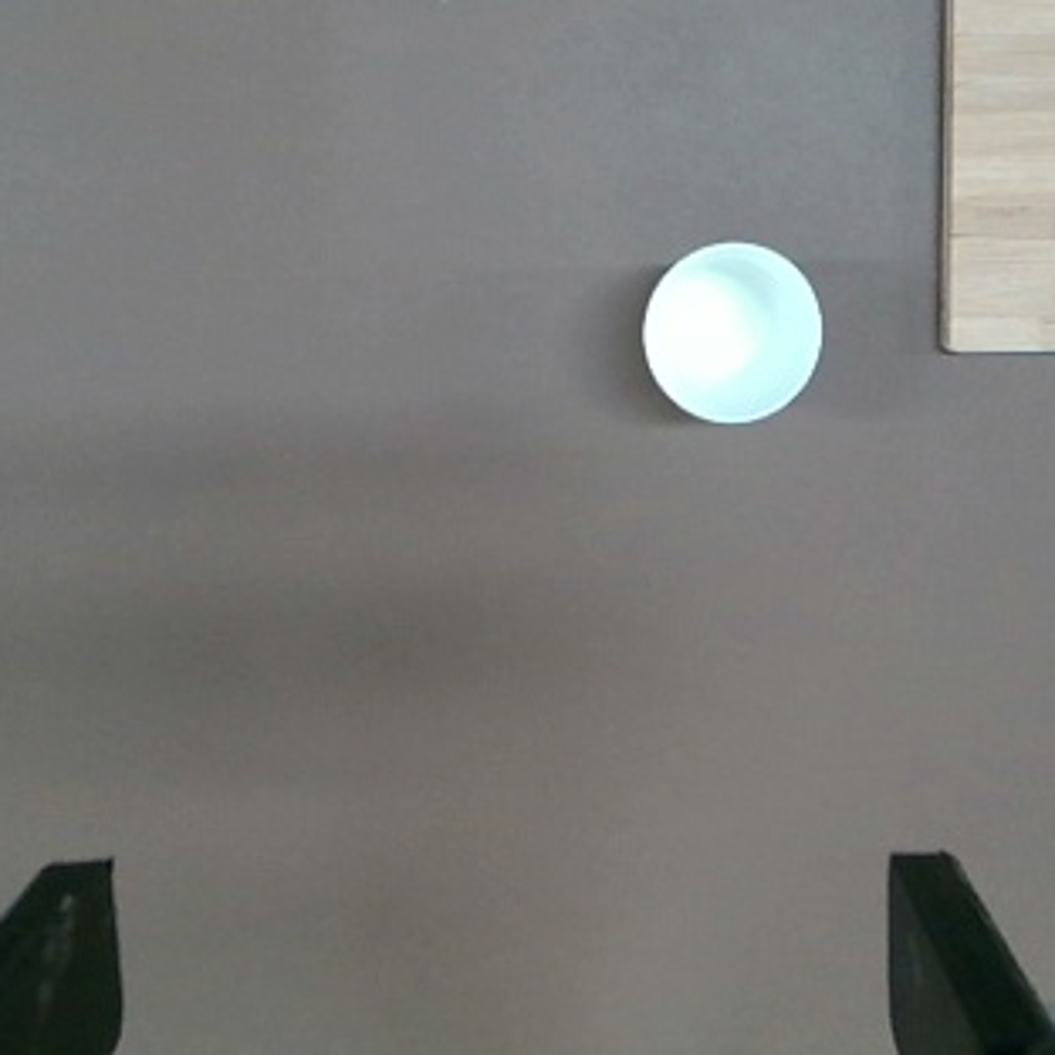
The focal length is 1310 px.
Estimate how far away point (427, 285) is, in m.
0.640
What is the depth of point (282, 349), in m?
0.644
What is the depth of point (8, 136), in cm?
63.4
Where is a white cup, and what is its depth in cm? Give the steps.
Location: (735, 312)
Opposite edges: (644, 333), (819, 333)
Span in pixels = 819 − 644 = 175 px
True span ≈ 7.9 cm
Distance = focal length × true span / span in pixels = 1310 × 7.9 / 175 = 59.1 cm
